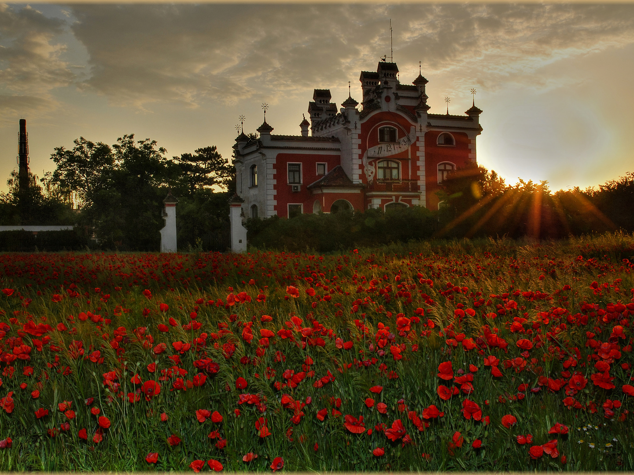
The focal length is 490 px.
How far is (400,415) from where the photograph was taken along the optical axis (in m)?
2.90

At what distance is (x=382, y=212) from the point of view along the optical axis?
2037 centimetres

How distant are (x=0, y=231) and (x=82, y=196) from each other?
460 centimetres

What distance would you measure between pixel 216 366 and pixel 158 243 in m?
21.7

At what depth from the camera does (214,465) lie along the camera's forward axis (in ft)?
7.62

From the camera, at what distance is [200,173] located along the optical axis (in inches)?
2043

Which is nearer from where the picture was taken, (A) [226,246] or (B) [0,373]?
(B) [0,373]

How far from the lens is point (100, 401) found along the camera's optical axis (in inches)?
116

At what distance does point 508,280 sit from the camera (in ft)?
18.9

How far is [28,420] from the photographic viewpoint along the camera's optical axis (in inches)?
125

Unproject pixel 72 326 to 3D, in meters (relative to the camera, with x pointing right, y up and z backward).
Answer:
(-2.20, -0.80, -4.42)

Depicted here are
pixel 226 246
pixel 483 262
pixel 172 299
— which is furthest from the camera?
pixel 226 246

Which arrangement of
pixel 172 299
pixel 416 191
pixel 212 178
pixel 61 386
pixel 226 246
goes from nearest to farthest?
1. pixel 61 386
2. pixel 172 299
3. pixel 226 246
4. pixel 416 191
5. pixel 212 178

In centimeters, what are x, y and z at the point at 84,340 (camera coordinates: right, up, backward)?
(-185, -82, -390)

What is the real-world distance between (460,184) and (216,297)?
1959 centimetres

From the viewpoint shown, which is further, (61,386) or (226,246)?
(226,246)

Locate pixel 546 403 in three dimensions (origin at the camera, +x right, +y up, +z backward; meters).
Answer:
(1.38, -1.00, -2.94)

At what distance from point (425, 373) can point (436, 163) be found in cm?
3003

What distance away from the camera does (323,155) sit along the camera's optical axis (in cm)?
3003

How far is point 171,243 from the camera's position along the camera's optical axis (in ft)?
64.5

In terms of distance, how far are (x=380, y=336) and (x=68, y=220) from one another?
47.4 m

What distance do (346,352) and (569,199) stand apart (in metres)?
20.2
